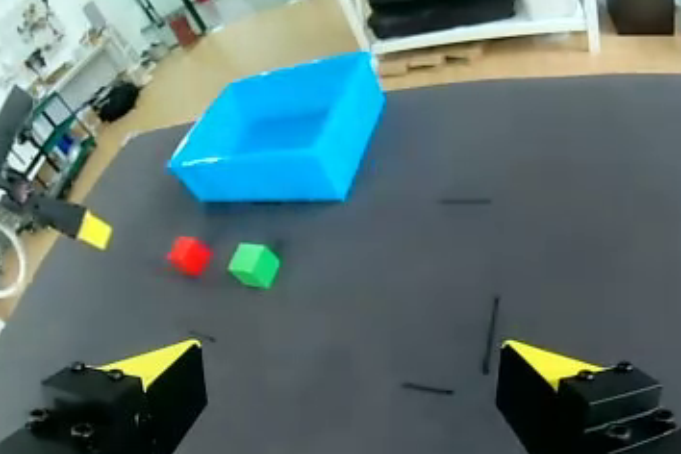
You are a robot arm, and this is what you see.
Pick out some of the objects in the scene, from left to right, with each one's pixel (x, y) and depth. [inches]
- red cube: [191, 256], 16.0 in
- green cube: [258, 266], 14.0 in
- blue plastic bin: [302, 131], 20.3 in
- white metal shelf: [518, 25], 62.6 in

